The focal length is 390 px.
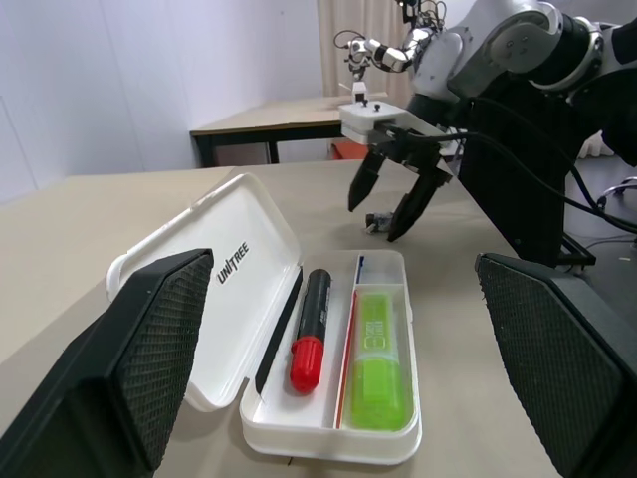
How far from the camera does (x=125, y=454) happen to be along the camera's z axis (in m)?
0.06

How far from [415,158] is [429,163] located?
0.01 meters

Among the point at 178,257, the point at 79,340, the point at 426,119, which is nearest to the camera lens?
the point at 79,340

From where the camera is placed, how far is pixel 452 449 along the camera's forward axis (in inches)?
7.06

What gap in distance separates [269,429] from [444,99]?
306 mm

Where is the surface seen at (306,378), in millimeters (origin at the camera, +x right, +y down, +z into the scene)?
(-6, 76, 213)

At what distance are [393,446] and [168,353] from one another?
0.437 ft

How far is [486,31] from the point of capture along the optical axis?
1.001 ft

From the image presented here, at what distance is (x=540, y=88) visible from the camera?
1.163 ft

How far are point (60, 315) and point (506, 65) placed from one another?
422 mm

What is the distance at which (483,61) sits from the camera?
321 mm

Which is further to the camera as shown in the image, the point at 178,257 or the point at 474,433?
the point at 474,433

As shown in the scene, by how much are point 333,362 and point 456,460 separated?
0.09m

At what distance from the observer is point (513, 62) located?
319mm

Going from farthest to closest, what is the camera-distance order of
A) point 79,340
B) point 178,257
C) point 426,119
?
1. point 426,119
2. point 178,257
3. point 79,340

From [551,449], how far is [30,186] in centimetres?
90.7

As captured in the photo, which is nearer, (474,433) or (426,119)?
(474,433)

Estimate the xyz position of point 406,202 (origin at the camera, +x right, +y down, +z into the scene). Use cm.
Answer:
(8.7, -3.6, 37.8)

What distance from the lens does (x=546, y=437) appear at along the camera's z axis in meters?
0.07

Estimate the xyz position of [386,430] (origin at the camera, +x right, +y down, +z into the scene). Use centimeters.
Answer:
(3.3, 8.9, 18.2)

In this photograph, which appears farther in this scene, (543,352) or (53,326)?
(53,326)

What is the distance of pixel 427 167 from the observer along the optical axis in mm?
359

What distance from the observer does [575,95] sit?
347 mm
